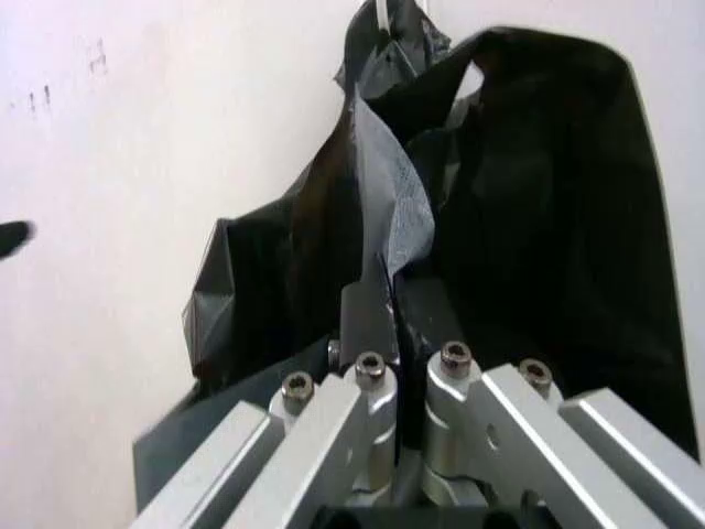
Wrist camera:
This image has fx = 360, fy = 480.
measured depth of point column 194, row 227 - 35 centimetres
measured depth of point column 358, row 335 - 10 centimetres
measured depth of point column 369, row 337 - 10 centimetres
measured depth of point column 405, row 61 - 21 centimetres
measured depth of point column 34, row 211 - 44 centimetres
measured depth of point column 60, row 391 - 45 centimetres
